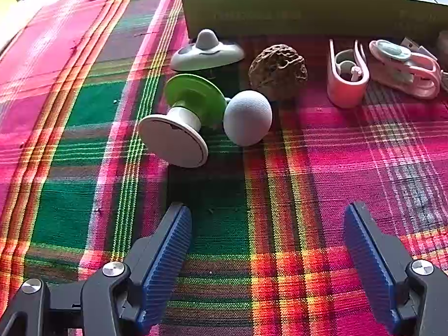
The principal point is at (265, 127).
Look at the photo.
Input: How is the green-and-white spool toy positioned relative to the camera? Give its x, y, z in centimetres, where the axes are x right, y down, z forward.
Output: [-3.6, -0.5, 12.5]
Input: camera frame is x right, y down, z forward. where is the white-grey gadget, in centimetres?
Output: [-3.2, -4.4, 16.2]
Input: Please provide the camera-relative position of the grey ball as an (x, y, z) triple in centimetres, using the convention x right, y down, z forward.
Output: [-0.9, -0.6, 13.9]
